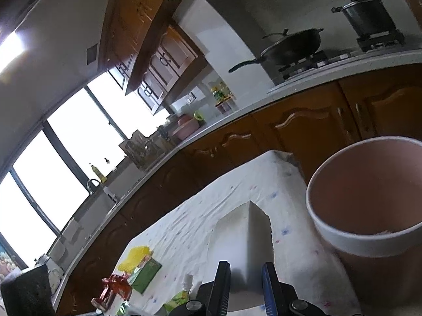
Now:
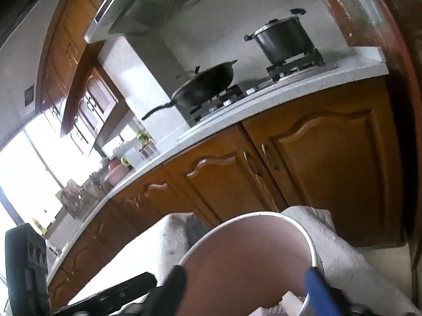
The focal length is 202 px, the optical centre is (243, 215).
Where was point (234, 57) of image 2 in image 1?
[318, 26]
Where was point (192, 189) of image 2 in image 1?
[277, 141]
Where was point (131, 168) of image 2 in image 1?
[203, 123]
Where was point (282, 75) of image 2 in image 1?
[373, 47]
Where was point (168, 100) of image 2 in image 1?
[255, 57]
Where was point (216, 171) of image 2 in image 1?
[307, 124]
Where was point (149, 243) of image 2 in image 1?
[256, 169]
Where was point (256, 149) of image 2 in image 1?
[350, 107]
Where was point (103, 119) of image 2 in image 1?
[178, 74]
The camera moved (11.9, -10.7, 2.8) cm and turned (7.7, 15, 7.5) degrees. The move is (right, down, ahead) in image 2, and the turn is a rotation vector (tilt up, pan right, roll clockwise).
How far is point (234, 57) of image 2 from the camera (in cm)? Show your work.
Match in image 1: (318, 26)
Lens distortion: too large to triangulate
Depth: about 84.2 cm
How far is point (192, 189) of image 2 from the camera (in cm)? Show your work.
Match in image 1: (277, 141)
Lens distortion: too large to triangulate
Depth: about 90.8 cm
